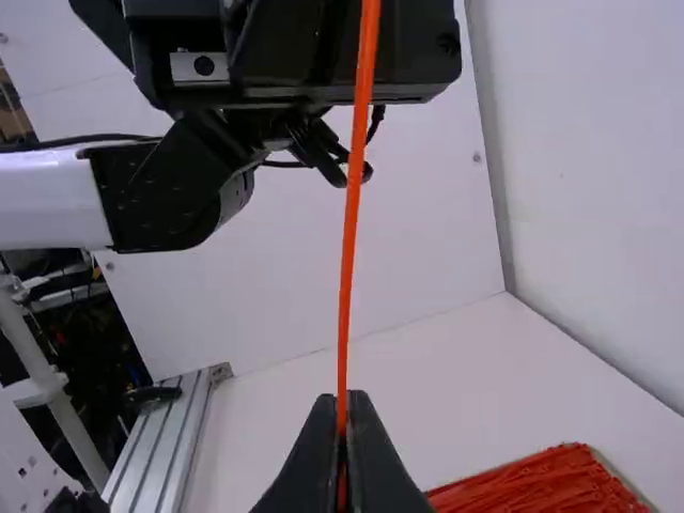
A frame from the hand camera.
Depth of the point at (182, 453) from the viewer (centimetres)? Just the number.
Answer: 64.4
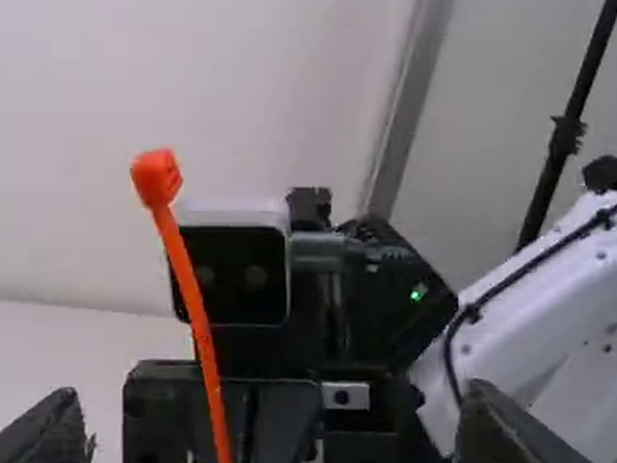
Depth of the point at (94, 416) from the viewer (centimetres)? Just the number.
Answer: 73.8
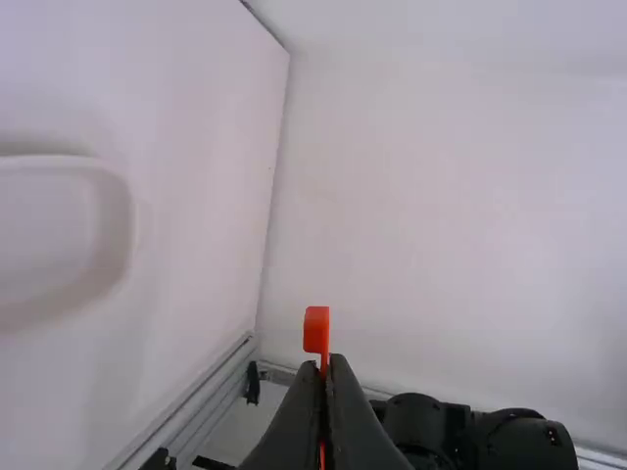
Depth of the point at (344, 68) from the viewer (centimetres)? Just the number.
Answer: 88.1
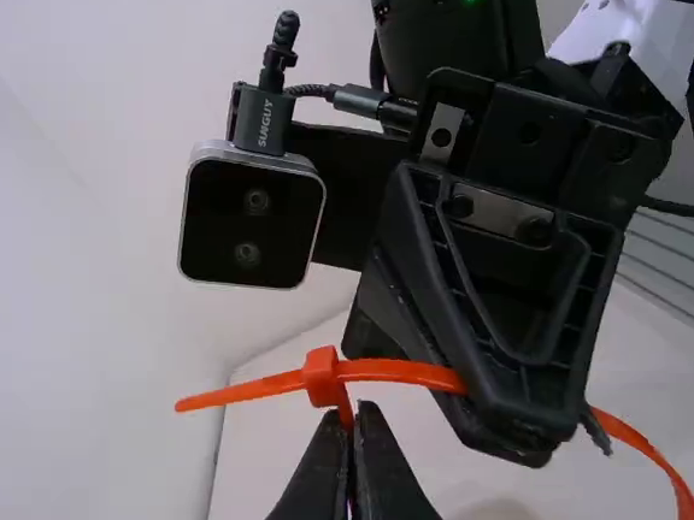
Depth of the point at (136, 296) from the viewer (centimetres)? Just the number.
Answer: 83.5
